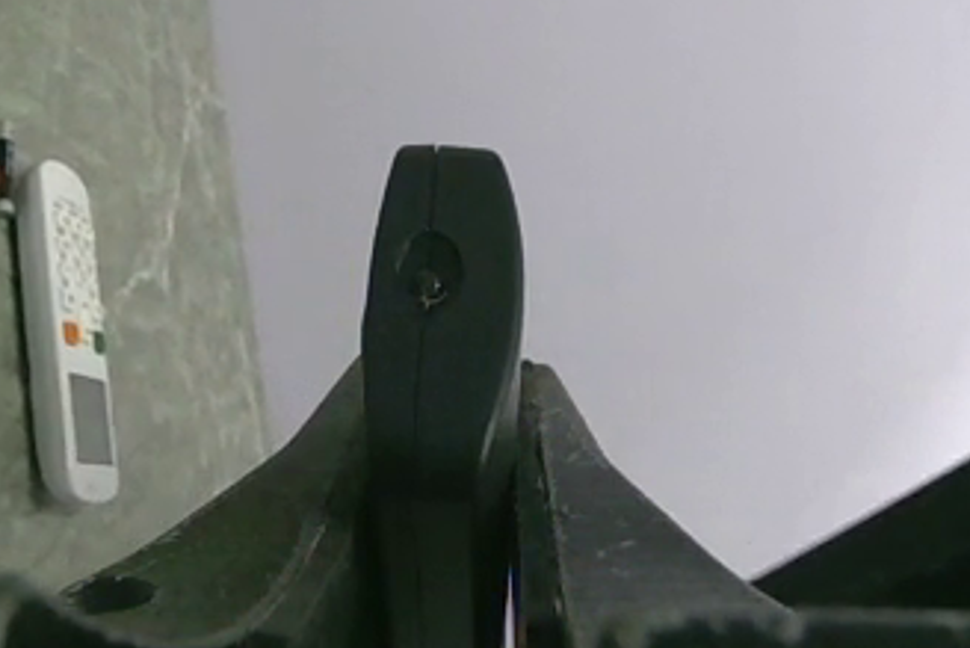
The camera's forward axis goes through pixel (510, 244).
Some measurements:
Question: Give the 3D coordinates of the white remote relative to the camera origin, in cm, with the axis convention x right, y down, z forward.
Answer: (-18.0, 3.2, 46.5)

